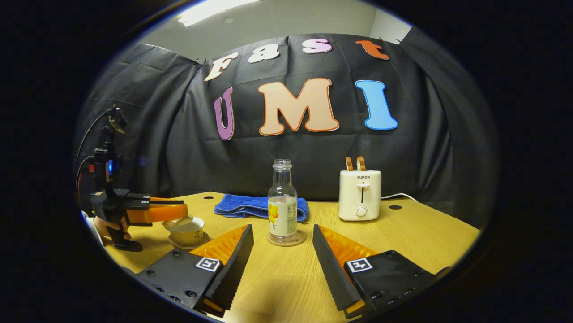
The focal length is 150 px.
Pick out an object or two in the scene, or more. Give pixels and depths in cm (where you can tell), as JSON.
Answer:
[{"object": "table", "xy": [403, 233]}, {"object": "blue towel", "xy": [242, 207], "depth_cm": 43.6}, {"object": "water bottle", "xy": [282, 203]}, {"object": "toaster", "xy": [359, 195], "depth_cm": 34.8}, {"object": "coaster", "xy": [300, 238], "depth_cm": 29.0}, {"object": "teacup", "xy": [187, 231], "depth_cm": 19.5}]

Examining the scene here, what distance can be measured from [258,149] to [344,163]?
0.41m

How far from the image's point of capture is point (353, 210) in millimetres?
353

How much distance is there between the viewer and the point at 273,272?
0.556 feet

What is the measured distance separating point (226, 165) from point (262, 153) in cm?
24.0

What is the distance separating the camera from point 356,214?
0.34 metres

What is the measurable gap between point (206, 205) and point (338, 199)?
58.8 cm

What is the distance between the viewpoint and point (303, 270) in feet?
0.57

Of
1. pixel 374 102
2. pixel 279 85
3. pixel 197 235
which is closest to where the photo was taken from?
pixel 197 235

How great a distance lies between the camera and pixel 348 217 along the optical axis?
1.179 ft

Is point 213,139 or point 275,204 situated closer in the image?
point 275,204

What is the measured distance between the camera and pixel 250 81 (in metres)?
0.70

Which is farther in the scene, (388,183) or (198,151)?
(198,151)

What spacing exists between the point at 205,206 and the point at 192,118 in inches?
29.35

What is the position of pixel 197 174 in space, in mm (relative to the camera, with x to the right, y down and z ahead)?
(-606, 70, 824)

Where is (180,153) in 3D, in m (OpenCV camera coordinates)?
(-0.783, -0.099, 0.834)

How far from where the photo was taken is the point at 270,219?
276mm

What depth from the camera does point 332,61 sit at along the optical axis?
559 millimetres
